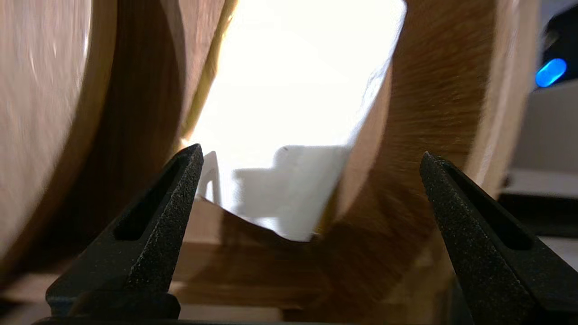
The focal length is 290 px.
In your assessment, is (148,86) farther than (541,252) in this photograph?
Yes

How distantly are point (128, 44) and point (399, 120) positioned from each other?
18.6 centimetres

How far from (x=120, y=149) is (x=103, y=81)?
0.076 metres

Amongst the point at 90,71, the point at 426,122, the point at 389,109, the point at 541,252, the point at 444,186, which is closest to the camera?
the point at 541,252

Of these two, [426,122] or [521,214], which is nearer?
[426,122]

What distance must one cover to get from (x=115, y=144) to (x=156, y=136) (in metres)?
0.027

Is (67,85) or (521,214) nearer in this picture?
(67,85)

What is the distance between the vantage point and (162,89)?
19.4cm

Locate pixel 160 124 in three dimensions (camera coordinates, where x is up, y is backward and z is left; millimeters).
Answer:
(29, -198, 87)

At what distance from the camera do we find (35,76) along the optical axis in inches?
4.63

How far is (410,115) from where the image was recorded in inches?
7.57

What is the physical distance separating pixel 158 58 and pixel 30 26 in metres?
0.078

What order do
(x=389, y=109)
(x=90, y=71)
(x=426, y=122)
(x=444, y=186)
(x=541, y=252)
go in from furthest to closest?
1. (x=389, y=109)
2. (x=426, y=122)
3. (x=90, y=71)
4. (x=444, y=186)
5. (x=541, y=252)

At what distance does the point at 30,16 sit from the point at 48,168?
61mm

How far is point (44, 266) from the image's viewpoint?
0.146 meters

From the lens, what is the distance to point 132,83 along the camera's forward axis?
0.622 ft

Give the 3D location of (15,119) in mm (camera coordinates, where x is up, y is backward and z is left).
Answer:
(20, -120, 112)

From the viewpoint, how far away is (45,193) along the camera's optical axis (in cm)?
12.6

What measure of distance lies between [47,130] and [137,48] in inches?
3.50

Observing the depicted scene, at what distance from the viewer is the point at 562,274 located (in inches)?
2.57

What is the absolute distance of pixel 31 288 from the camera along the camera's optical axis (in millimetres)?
133

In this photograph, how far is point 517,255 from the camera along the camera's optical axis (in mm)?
70

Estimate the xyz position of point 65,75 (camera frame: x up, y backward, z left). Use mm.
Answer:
(38, -118, 91)
